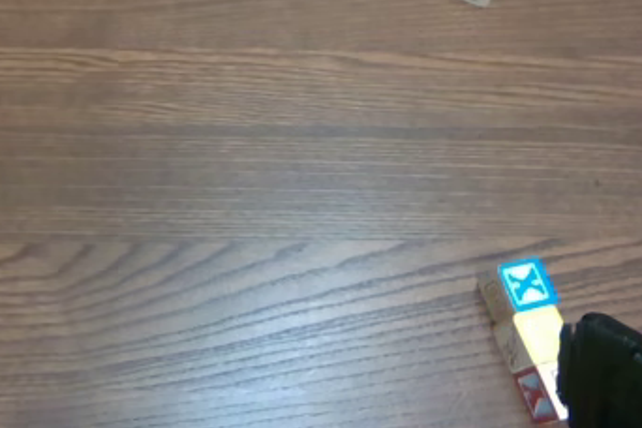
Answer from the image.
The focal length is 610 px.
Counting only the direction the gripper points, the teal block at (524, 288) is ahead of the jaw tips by 0.223 metres.
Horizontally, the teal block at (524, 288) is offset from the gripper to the right.
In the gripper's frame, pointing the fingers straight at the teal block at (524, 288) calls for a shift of 0.175 metres to the right and 0.181 metres down.
